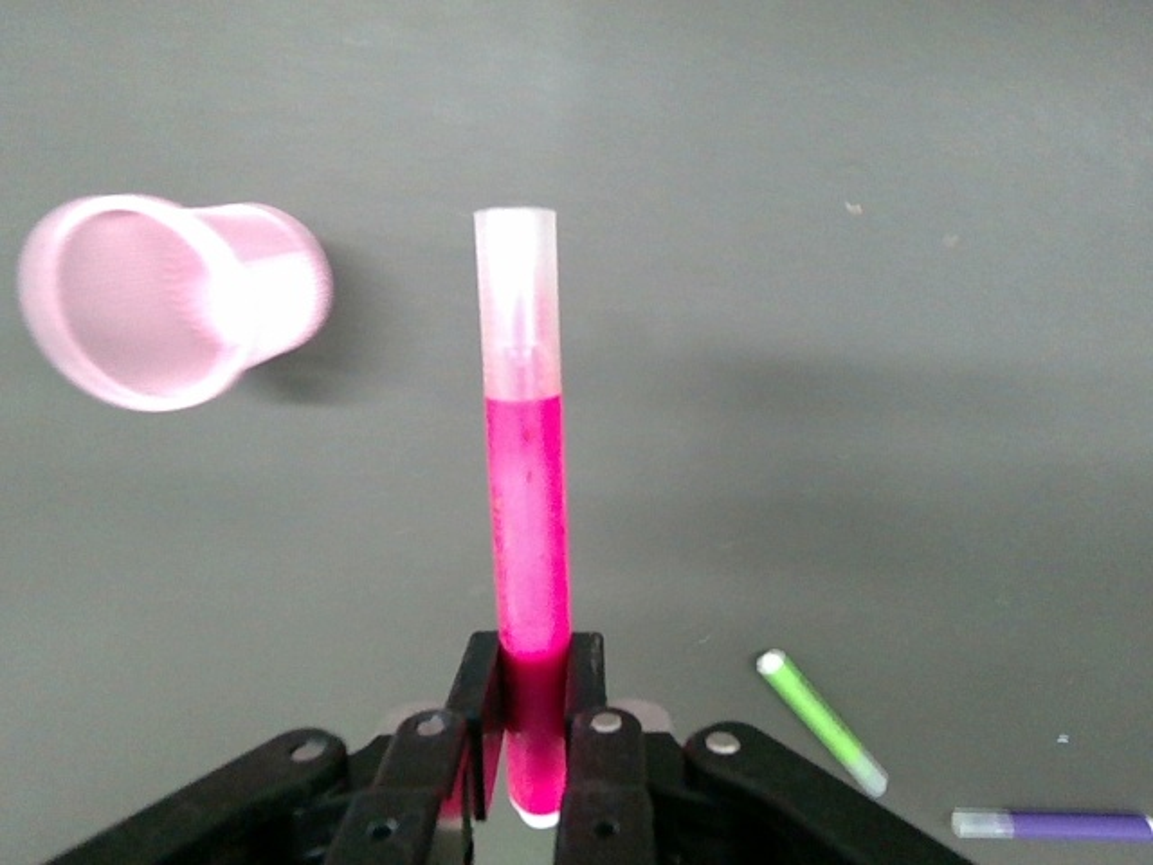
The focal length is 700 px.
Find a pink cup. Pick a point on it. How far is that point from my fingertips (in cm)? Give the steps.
Where the fingertips would meet: at (538, 704), depth ≈ 16.4 cm
Pink cup: at (154, 298), depth ≈ 35.4 cm
Forward = object depth - fingertip depth = 35.4 - 16.4 = 19.0 cm
Right of the fingertips ≈ -20.8 cm
Down from the fingertips ≈ -13.5 cm
Straight-line distance = sqrt(forward^2 + right^2 + down^2) = sqrt(19.0^2 + (-20.8)^2 + (-13.5)^2) = 31.2 cm
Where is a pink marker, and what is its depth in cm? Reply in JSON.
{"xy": [514, 235], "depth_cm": 13.1}
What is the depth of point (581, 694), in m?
0.13
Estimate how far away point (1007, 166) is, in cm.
35.3
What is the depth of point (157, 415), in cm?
41.3
